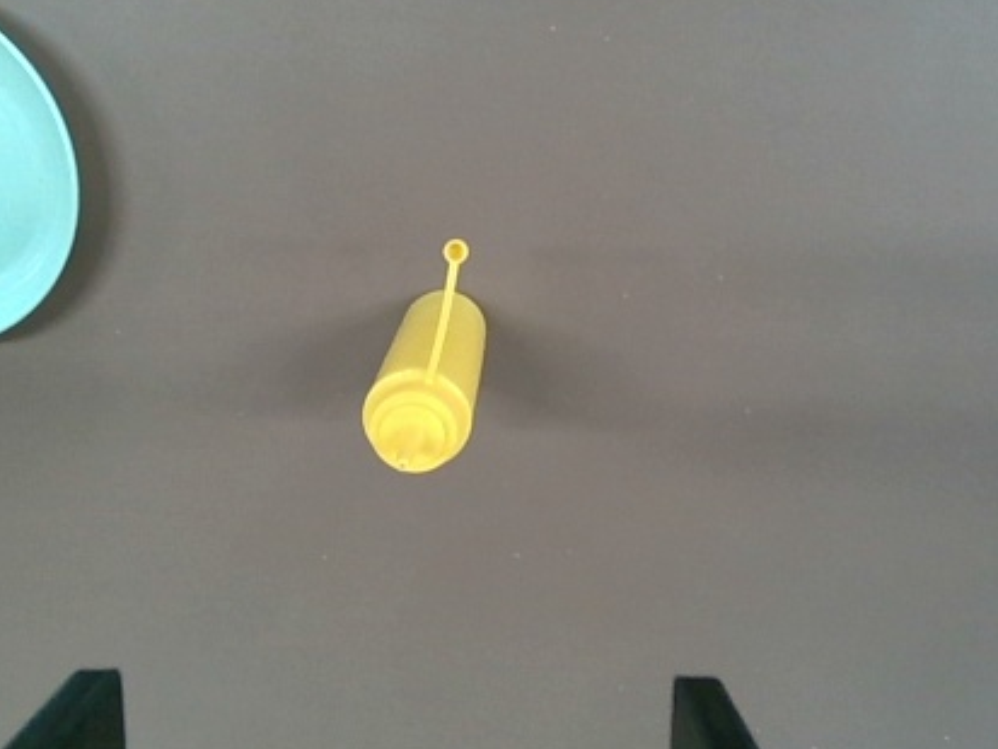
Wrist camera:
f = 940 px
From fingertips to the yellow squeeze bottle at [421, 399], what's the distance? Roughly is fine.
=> That's about 9in.
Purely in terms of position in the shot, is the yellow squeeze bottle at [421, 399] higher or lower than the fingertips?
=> The yellow squeeze bottle at [421, 399] is higher in the shot.
